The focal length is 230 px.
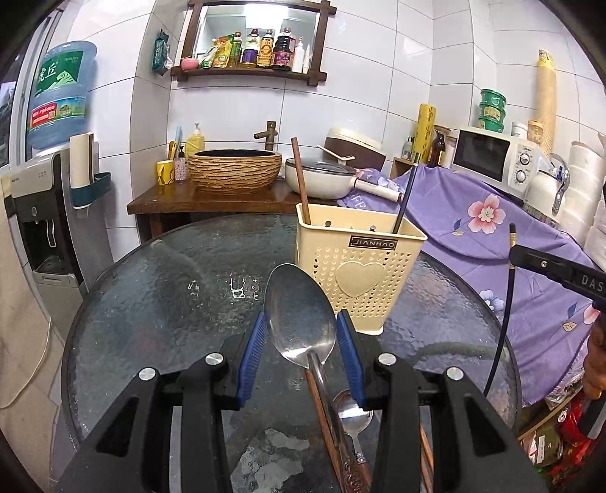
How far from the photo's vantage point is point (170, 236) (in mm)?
494

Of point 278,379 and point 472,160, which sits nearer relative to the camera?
point 278,379

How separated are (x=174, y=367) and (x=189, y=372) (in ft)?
0.69

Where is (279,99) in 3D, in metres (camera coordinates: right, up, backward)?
(-0.115, 0.796, -0.993)

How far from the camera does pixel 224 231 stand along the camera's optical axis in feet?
1.79

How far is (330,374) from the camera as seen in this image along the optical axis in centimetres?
24.9

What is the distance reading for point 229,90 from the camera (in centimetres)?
91.4

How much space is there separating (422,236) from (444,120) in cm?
129.0

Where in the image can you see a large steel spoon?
[299,315]

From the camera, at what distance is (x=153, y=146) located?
814 millimetres

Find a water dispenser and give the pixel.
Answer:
[46,228]

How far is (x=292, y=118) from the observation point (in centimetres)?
106.0

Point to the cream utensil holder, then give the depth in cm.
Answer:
[360,277], 25.2 cm

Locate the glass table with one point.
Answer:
[159, 303]

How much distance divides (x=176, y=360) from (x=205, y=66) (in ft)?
3.84

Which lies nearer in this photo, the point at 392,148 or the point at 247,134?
the point at 247,134

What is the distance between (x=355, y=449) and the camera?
16.4 centimetres

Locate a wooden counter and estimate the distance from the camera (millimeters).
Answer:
[212,199], 760 millimeters

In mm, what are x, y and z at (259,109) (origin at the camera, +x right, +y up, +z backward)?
(-218, 741, -1000)

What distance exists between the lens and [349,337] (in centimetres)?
9.6

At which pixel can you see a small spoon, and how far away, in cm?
(352,413), 18.5 cm

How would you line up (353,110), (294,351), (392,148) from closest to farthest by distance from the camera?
(294,351) < (353,110) < (392,148)

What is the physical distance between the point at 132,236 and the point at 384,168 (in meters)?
1.40
